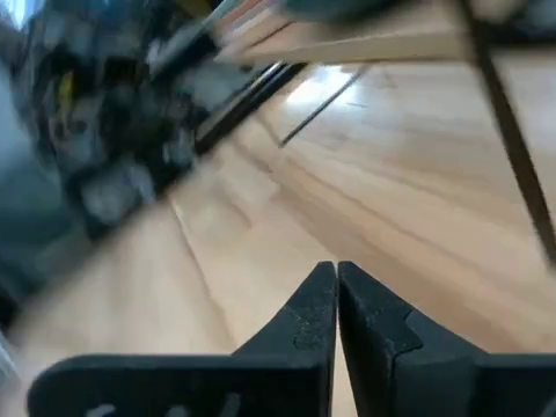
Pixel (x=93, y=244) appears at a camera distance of 74 centimeters.
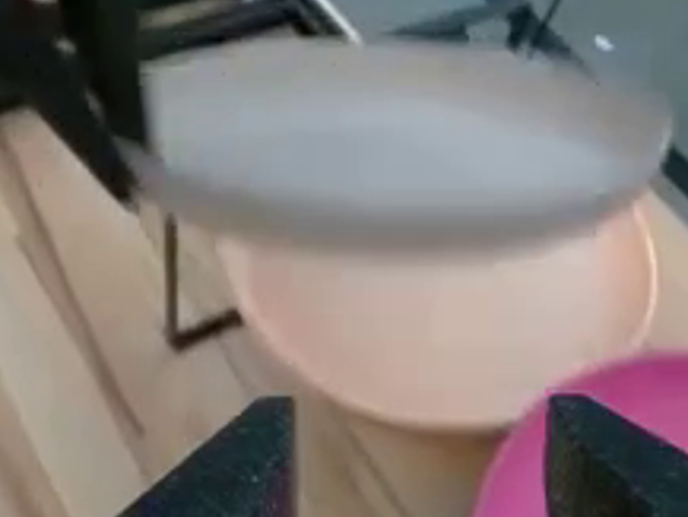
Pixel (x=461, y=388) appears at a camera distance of 42 centimeters.
